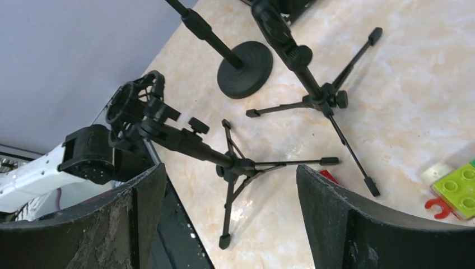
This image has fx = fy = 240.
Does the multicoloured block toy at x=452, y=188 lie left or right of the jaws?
Looks like right.

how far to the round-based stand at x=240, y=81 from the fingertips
11.3 inches.

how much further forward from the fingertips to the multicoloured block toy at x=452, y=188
Still 0.5 inches.

